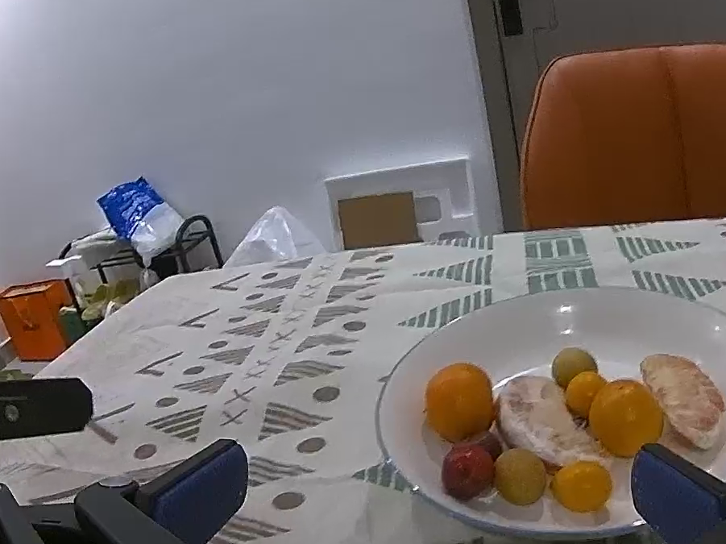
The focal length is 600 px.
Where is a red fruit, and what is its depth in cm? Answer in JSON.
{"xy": [466, 469], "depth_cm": 26.4}
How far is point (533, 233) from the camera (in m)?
0.591
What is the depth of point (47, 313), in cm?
217.6
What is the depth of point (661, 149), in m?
0.778
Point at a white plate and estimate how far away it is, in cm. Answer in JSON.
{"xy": [510, 338], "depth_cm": 37.4}
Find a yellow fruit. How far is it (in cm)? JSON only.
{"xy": [627, 418], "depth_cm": 27.3}
